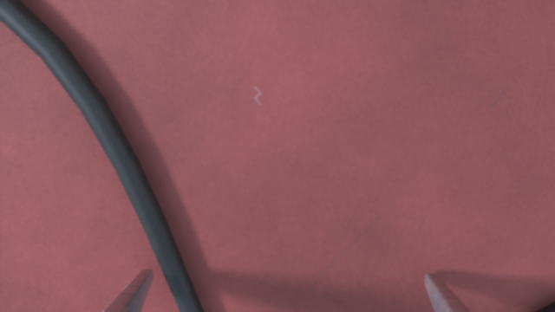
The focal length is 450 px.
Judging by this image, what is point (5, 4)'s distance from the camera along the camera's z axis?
10.4 cm

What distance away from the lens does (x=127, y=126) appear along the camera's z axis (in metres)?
0.122

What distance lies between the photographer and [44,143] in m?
0.125

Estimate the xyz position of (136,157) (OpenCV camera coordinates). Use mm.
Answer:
(-39, 0, 122)

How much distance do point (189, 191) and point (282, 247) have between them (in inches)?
1.28

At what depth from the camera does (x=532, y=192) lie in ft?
0.409

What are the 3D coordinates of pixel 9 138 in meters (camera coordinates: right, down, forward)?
(-0.075, -0.005, 0.125)

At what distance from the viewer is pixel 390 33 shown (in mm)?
110

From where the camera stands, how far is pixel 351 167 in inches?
4.88

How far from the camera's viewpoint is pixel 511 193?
12.5 cm

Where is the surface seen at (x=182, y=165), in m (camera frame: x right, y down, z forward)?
(-0.027, 0.003, 0.126)

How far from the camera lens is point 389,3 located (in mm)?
107

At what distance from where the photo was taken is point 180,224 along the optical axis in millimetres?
133
